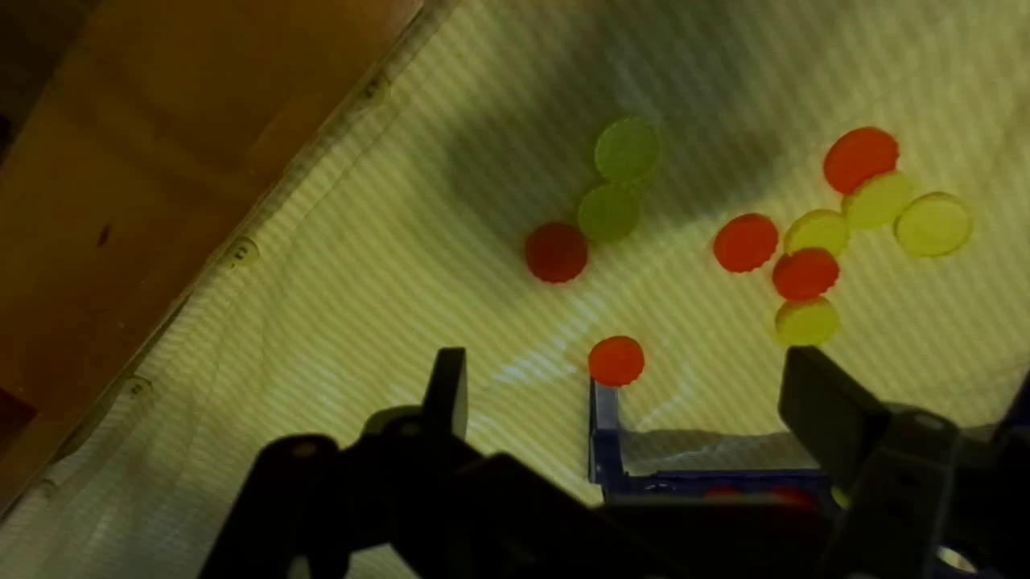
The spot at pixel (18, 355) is 9.3 cm above the work surface.
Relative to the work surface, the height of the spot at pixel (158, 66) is 9.3 cm.
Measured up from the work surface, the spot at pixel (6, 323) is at 9.3 cm.
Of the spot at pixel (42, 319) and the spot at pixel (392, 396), the spot at pixel (392, 396) is lower.
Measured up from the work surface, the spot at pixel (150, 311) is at 9.4 cm.
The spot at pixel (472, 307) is 0.0 cm above the work surface.
